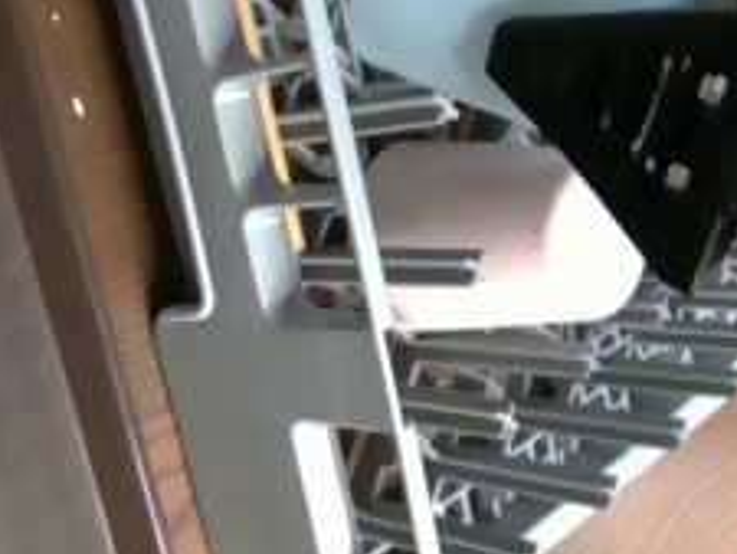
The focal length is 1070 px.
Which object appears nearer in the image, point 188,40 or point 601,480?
point 188,40

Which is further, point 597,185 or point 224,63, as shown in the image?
point 224,63

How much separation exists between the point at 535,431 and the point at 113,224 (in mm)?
241

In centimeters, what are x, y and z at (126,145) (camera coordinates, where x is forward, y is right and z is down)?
(35.9, -8.4, -4.5)

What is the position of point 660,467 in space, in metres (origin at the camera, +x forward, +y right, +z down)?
(0.638, 0.158, 0.106)

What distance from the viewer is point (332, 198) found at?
308mm

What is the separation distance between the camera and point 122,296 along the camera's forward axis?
360 mm

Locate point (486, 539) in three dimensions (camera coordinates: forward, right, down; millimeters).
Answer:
(391, 39, 92)

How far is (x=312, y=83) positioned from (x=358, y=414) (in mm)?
98

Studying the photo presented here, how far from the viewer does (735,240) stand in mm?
269

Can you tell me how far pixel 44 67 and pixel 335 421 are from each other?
0.143 metres

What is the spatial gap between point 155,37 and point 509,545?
8.22 inches

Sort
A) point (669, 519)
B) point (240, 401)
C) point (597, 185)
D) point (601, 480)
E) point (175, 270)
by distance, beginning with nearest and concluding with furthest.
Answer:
point (597, 185) → point (240, 401) → point (175, 270) → point (601, 480) → point (669, 519)

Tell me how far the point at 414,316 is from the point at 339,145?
0.399 feet

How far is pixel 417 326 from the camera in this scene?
41.5cm

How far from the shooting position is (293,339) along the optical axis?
1.083ft

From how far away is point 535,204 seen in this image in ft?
1.203

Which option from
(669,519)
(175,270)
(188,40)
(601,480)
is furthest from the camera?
(669,519)

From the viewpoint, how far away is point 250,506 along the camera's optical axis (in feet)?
1.213

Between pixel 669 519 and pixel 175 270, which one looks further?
pixel 669 519

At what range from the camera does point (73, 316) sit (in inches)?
13.25

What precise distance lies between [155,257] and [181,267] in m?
0.011

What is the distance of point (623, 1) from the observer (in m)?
0.283
